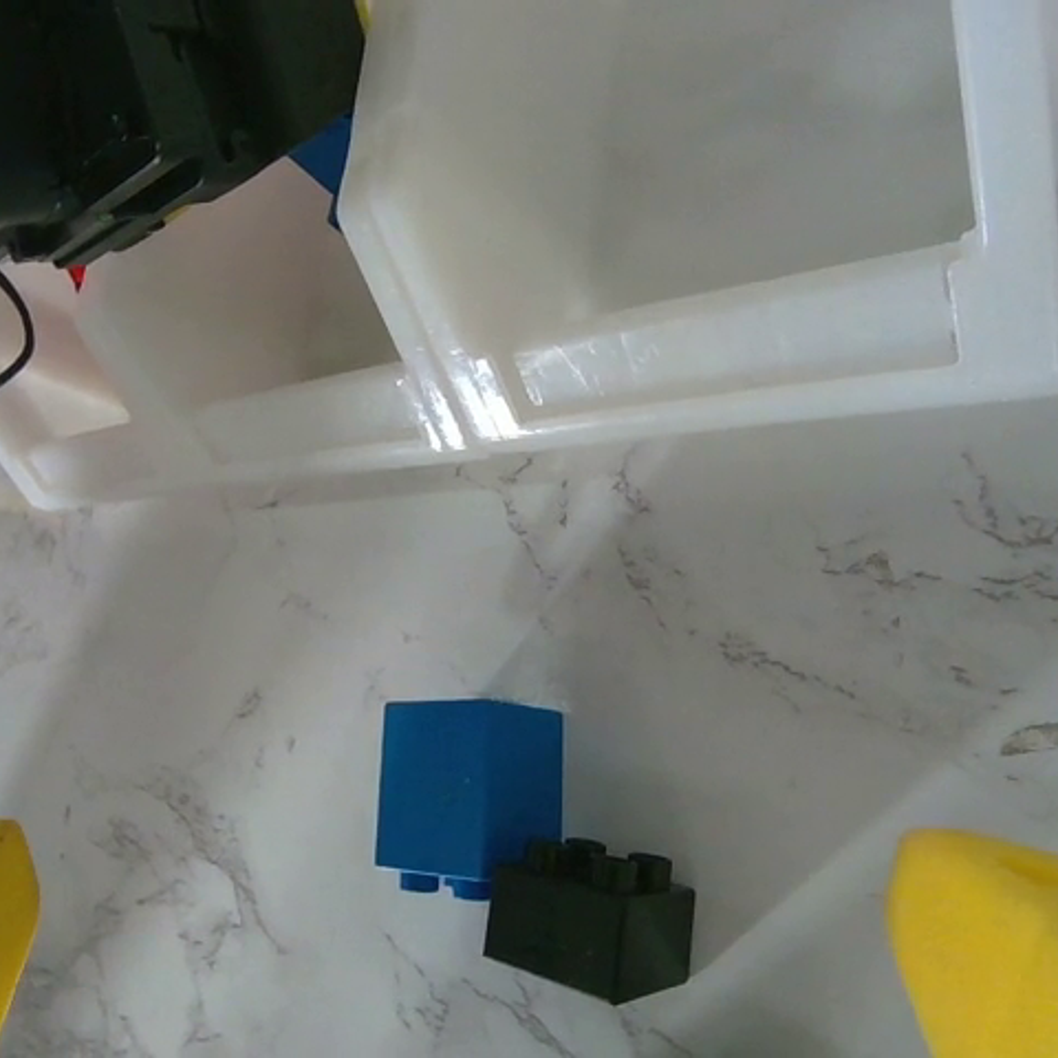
With respect to the blue lego seen at (468, 790), is the containers seen at (743, 289) on the right or the left as seen in the photo?
=> right
Would a 50 millimeters gap between the fingers be too small for the black lego seen at (589, 918)?
=> No.
In this photo, which way must the blue lego seen at (468, 790) travel vertically to reach the containers seen at (743, 289): up or down?
=> up
For reaching the containers seen at (743, 289), does the black lego seen at (589, 918) go up or down in the picture?
=> up
